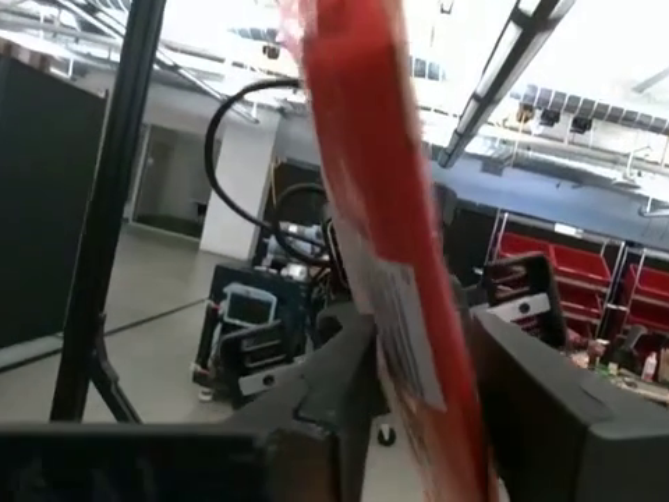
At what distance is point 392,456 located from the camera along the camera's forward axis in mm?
2667

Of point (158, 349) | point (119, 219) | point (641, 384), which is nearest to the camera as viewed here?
point (119, 219)

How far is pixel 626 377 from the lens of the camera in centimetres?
293.6

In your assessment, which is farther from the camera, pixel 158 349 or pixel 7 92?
pixel 158 349

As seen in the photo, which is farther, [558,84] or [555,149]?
[555,149]

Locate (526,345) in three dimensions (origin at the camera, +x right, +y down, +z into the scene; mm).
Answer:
(36, 18, 81)

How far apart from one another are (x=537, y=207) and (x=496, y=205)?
0.418 m

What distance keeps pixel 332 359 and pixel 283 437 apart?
39 millimetres

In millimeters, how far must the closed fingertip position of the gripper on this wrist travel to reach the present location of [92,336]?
698

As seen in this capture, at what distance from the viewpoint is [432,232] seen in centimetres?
7.0

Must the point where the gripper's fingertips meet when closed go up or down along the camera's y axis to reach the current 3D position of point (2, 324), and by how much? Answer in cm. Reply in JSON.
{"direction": "down", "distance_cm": 41.9}

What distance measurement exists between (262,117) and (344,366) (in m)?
5.433

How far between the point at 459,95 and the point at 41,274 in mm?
3523

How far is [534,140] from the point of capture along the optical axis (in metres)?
4.229

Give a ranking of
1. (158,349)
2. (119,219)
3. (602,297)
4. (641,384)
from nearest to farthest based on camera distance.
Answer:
(119,219) < (641,384) < (158,349) < (602,297)

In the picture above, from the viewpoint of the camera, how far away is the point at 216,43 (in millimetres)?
4633

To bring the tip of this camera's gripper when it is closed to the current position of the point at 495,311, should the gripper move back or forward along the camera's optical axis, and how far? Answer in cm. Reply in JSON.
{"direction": "forward", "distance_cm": 12.6}

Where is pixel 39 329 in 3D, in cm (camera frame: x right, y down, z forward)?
(-194.1, 52.4, 316.3)

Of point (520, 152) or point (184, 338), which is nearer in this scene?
point (184, 338)

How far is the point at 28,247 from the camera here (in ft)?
9.506

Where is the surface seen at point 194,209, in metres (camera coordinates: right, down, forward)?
(-1.558, -0.462, 5.255)

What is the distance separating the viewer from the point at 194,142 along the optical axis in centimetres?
524.7

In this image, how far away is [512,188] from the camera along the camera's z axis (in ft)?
14.948

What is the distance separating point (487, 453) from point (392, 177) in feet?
0.190

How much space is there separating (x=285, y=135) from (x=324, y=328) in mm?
5176

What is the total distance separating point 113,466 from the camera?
0.122ft

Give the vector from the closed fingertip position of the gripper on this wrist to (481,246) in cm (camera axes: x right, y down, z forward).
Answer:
(149.7, -6.8, 439.8)
